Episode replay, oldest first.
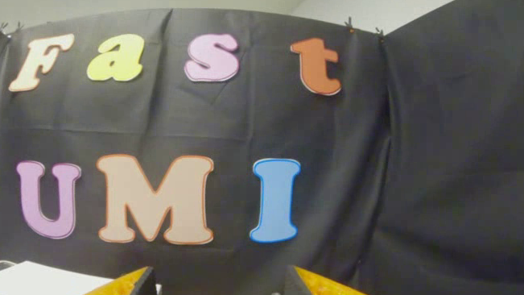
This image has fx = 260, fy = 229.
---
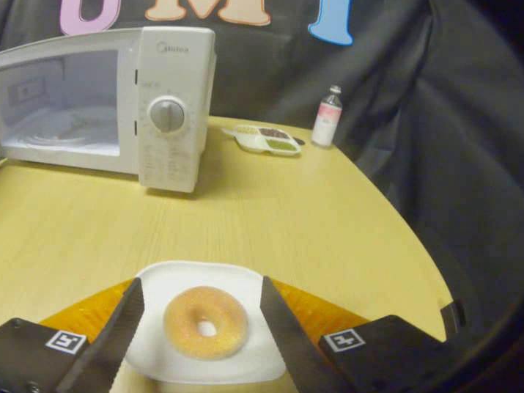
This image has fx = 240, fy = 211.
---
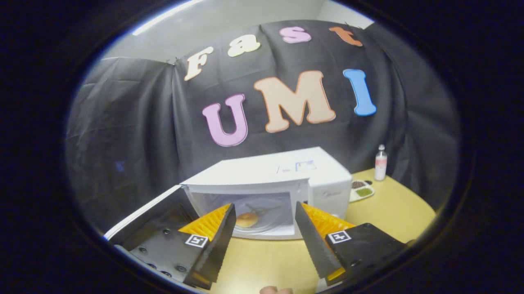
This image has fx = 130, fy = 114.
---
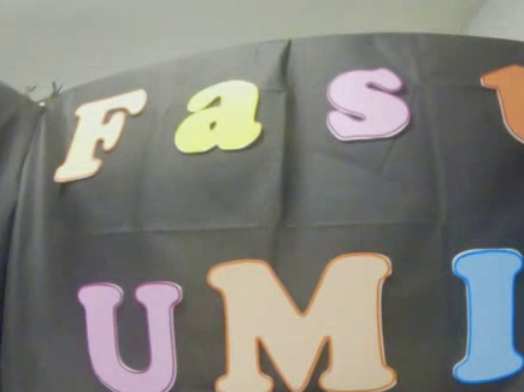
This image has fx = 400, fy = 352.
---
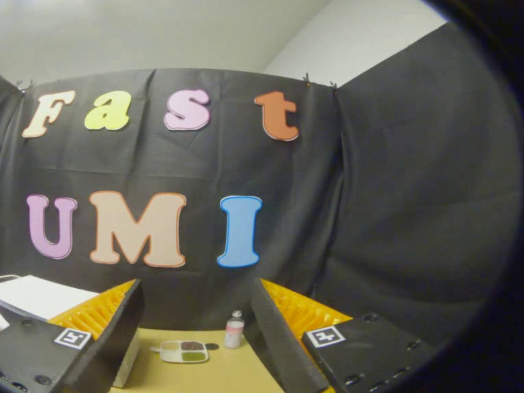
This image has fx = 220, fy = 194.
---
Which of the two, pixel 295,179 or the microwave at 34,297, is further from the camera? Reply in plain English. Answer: Looking at pixel 295,179 and the microwave at 34,297, the one further back is pixel 295,179.
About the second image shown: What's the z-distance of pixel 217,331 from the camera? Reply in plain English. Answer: Pixel 217,331 has a depth from the camera of 16.7cm.
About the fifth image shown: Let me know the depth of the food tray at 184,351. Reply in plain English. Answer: The depth of the food tray at 184,351 is 54.3cm.
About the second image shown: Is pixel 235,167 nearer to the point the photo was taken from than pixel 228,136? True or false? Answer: true
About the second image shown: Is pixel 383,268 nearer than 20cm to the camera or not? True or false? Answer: false
